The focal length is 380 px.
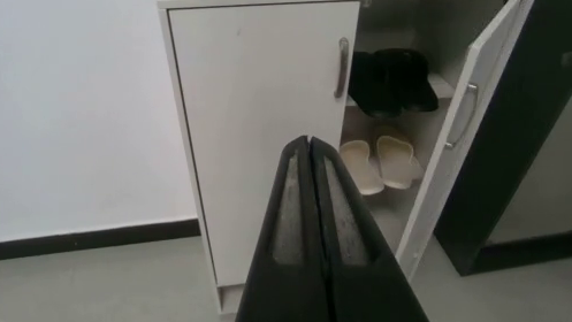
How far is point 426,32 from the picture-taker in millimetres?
810

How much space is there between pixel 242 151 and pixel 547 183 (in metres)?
0.72

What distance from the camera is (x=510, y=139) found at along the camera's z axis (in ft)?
2.67

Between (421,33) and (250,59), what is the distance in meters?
0.49

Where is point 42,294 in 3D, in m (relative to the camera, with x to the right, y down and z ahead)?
(-0.657, 0.361, 0.998)

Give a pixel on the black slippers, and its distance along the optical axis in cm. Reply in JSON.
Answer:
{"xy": [395, 78], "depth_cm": 72.6}

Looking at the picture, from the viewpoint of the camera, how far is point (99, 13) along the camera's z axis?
27.84 inches

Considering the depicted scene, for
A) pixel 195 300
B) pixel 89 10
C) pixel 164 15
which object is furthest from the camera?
pixel 195 300

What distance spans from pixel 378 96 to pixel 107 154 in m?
0.65

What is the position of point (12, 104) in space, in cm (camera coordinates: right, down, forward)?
(-58.0, -12.1, 78.7)

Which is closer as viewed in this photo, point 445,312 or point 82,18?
point 82,18

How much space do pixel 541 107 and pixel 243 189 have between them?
0.59m

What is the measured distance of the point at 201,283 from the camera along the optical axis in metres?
1.04

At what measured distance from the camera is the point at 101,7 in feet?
2.30

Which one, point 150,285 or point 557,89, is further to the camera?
point 150,285

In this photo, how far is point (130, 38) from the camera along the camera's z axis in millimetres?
745

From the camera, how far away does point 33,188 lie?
0.94 m

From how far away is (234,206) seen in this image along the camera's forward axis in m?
0.69
